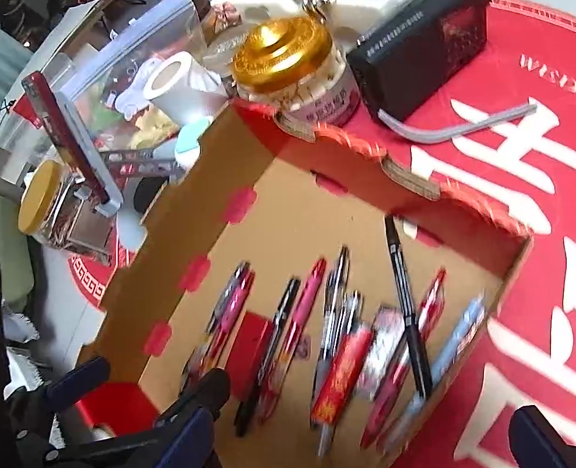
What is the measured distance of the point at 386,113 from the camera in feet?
0.916

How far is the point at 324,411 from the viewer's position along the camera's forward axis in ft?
0.740

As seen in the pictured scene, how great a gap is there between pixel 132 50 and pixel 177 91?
130mm

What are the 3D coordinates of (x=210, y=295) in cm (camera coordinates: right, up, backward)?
(-7.4, -5.5, -33.1)

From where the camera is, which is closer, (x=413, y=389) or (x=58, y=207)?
(x=413, y=389)

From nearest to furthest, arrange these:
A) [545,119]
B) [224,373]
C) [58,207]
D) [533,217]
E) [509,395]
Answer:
[224,373] → [509,395] → [533,217] → [545,119] → [58,207]

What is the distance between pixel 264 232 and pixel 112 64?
30.8 centimetres

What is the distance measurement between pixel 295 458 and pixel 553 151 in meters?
0.333

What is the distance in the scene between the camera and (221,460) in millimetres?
266

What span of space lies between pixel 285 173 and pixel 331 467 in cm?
25.9

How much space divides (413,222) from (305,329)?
0.119m

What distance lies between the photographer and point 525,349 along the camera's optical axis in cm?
19.9

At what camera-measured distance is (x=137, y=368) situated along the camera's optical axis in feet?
1.096

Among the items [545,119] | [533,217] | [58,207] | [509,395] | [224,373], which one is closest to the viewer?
[224,373]

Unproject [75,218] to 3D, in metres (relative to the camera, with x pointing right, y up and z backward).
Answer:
(-0.299, 0.036, -0.443)

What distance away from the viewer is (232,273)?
31.6cm

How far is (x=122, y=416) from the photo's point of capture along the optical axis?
27.3cm

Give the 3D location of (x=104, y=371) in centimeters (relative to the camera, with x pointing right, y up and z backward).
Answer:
(-13.1, -8.5, -21.1)

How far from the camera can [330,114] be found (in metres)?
0.313

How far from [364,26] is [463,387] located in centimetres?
30.4

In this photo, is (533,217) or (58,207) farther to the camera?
(58,207)

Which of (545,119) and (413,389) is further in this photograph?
(545,119)

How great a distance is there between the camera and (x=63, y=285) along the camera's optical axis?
4.217 ft
